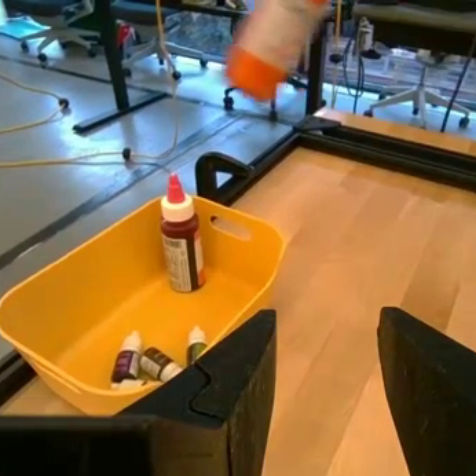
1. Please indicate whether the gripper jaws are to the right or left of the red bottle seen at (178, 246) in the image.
right
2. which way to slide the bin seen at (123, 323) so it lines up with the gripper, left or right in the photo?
right
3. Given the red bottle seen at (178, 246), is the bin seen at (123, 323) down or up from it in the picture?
down
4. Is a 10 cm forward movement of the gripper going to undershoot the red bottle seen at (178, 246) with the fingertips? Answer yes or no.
yes
